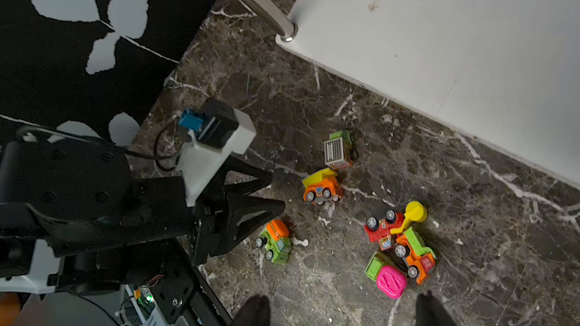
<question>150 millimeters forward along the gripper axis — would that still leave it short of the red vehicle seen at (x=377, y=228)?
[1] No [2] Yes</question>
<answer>2</answer>
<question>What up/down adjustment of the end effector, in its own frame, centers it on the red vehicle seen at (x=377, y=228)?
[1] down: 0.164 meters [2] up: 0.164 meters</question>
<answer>1</answer>
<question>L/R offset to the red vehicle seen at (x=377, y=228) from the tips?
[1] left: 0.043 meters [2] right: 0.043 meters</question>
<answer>2</answer>
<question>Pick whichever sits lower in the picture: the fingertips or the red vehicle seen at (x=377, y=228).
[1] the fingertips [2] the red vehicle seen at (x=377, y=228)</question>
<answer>1</answer>
